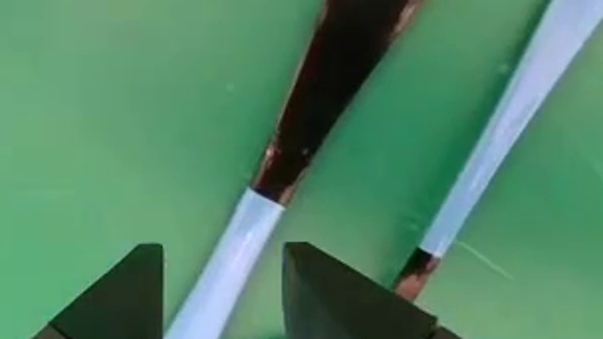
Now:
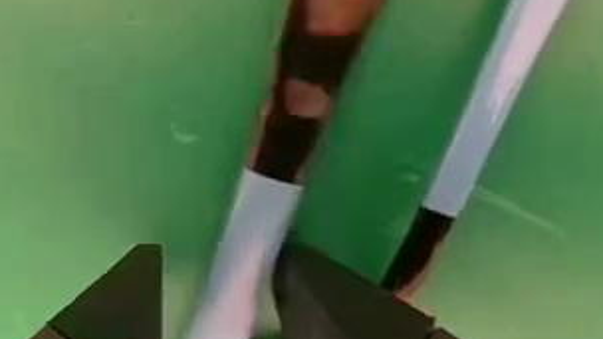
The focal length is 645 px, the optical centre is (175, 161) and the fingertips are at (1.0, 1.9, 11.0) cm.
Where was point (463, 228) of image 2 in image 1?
[444, 267]
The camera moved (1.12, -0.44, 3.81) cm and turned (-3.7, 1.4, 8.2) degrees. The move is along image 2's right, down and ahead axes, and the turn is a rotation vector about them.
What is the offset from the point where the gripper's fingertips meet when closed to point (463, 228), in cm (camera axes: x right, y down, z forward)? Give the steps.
Match in image 1: (444, 267)
Lens distortion: small
Without the rotation = (444, 267) rotated by (3.7, -1.4, -8.2) degrees = (433, 186)
Shift in y = 186 - 228 = -42 px
Pixels from centre = 186 - 161 = 25 px
Depth = (focal length * move down - pixels from centre * move ahead) / shift = (645 * (-0.44) - 25 * 3.81) / (-42) = (-283.8 - 95.25) / (-42) = -379.05 / (-42) = 9.0 cm
Right of the camera = (x - centre x) * depth / focal length = (463 - 175) * 9.0 / 645 = 4.0 cm
Down from the camera = (y - centre y) * depth / focal length = (228 - 161) * 9.0 / 645 = 0.9 cm
From the fingertips = (right, down, depth) - fingertips = (4.0, 0.9, 9.0) - (1.0, 1.9, 11.0) = (3.0, -1.0, -2.0) cm
Between the fingers? maybe
